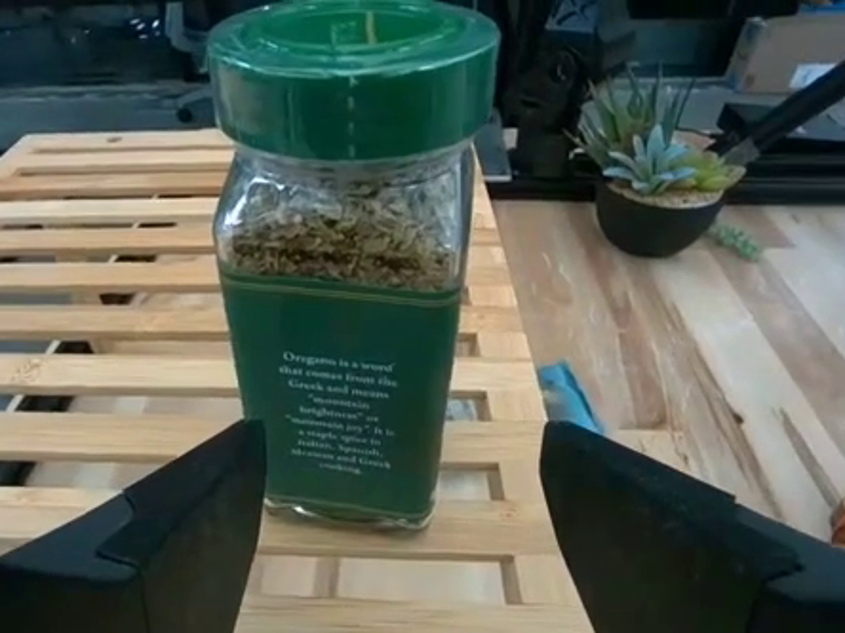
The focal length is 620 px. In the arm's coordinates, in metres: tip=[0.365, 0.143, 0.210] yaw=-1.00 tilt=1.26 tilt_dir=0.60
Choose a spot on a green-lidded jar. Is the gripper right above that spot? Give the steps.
Green-lidded jar: at (349, 257)
Where the gripper would land: (397, 603)
Gap right in the picture ≈ -0.005 m
Gap up in the picture ≈ 0.016 m
Picture right, in the arm's axes = (cos(yaw), sin(yaw)) = (cos(-1.00), sin(-1.00)) = (0.540, -0.841)
Picture up, in the arm's axes = (-sin(yaw), cos(yaw)) = (0.841, 0.540)
Move = gap right · picture right + gap up · picture up = -0.005 · (0.540, -0.841) + 0.016 · (0.841, 0.540) = (0.011, 0.013) m
Target = tip + move = (0.365, 0.143) + (0.011, 0.013) = (0.376, 0.156) m
Length of the move = √(0.011² + 0.013²) = 0.017 m
Lined up (within 0.02 m)? 0.017 < 0.02, so yes
